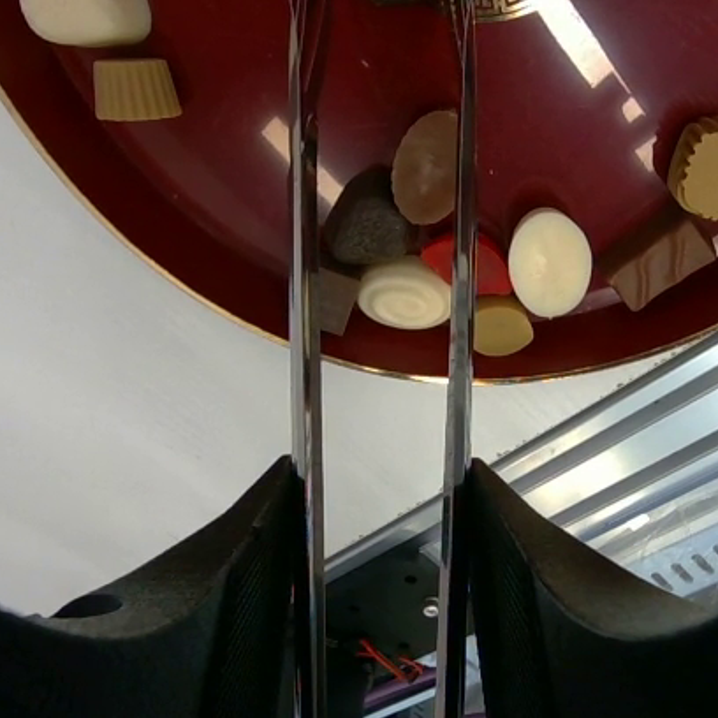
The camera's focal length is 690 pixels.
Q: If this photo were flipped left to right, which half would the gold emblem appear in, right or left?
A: left
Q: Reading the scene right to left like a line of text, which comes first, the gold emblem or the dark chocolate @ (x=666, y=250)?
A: the dark chocolate
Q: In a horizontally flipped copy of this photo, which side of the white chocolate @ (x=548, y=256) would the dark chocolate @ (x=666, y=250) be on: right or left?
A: left
